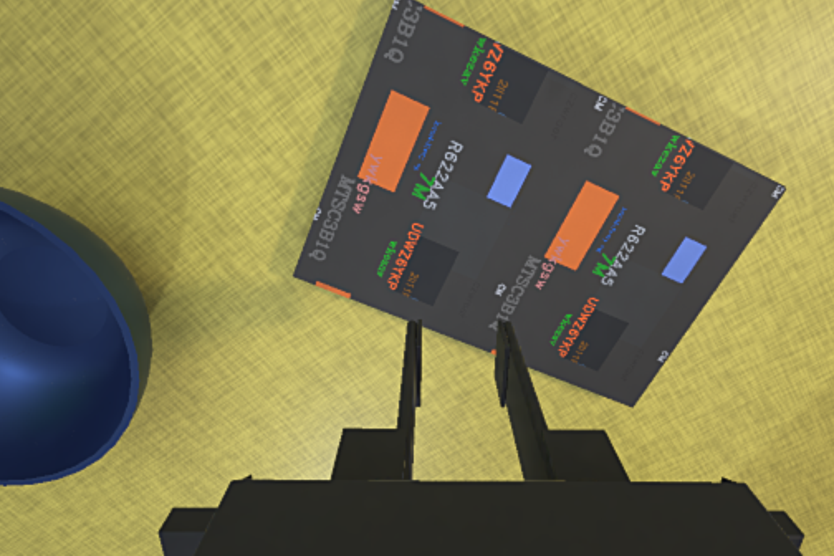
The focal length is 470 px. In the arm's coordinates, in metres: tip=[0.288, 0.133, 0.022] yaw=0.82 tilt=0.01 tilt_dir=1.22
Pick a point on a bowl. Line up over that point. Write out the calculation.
Bowl: pixel (14, 336)
Going straight down, the gripper lands at: (449, 279)
Error right in the image ≈ -0.204 m
Error up in the image ≈ -0.033 m
Image right, in the arm's axes = (cos(yaw), sin(yaw)) = (cos(0.82), sin(0.82)) = (0.682, 0.731)
Image up, in the arm's axes = (-sin(yaw), cos(yaw)) = (-0.731, 0.682)
Move = error right * image right + error up * image up = -0.204 * (0.682, 0.731) + (-0.033) * (-0.731, 0.682) = (-0.115, -0.172) m
Goal = tip + move = (0.288, 0.133) + (-0.115, -0.172) = (0.173, -0.039) m
Distance to move = sqrt((-0.115)^2 + (-0.172)^2) = 0.207 m
Lined up to begin with (within 0.02 m)? 0.207 >= 0.02, so no
